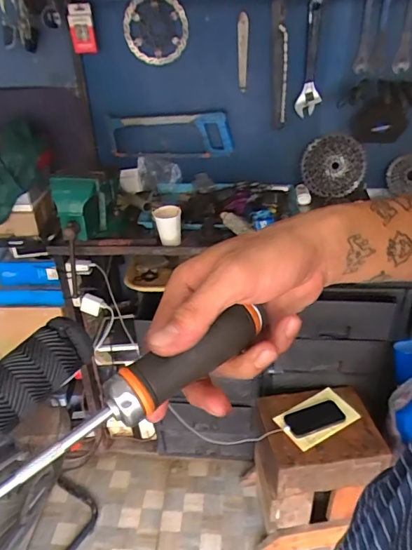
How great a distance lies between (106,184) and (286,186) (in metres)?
0.577

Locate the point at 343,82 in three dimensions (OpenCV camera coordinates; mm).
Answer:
(393, -549, 1259)

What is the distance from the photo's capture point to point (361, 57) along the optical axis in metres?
1.226

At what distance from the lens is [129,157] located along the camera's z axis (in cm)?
138.6

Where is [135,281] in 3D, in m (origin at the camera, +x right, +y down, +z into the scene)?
(-0.198, 0.019, 1.239)

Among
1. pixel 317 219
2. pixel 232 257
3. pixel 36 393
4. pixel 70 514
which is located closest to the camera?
pixel 36 393

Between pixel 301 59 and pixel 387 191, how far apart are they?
1.554 ft

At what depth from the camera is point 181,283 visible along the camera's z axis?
28.7 cm

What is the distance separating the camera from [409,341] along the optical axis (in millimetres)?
1264

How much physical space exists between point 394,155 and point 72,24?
96.5 cm

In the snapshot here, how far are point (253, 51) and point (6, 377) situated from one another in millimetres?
1239

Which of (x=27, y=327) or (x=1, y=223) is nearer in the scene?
(x=1, y=223)

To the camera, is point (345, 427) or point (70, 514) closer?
point (345, 427)

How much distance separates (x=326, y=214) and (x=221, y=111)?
3.602 feet

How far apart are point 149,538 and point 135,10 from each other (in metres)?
1.504

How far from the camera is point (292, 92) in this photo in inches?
50.16

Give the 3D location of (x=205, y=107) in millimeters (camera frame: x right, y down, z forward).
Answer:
(-1, -486, 1283)

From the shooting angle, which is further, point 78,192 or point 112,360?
point 112,360

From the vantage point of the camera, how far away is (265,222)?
1115 millimetres

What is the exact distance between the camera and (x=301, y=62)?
1.224m

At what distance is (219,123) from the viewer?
1322 mm

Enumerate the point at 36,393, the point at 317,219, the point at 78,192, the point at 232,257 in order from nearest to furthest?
the point at 36,393, the point at 232,257, the point at 317,219, the point at 78,192

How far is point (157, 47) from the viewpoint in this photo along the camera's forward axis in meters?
1.165
